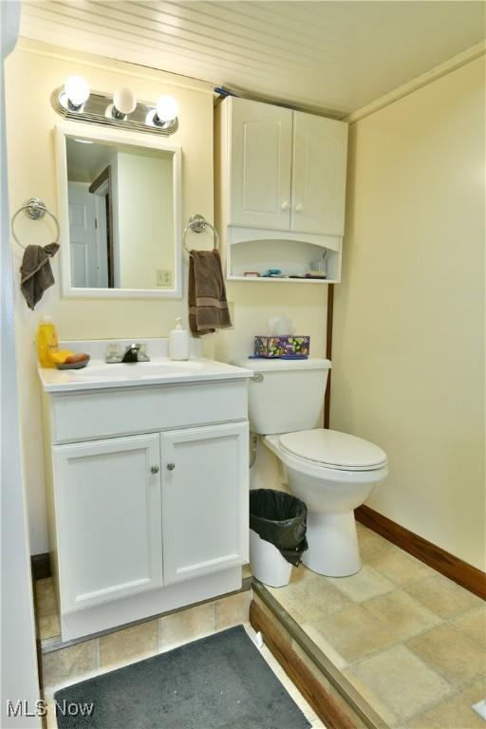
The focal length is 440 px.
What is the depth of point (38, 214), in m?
1.64
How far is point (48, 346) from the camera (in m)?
1.62
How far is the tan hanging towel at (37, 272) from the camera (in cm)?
162.8
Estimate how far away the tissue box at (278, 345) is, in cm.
210.0
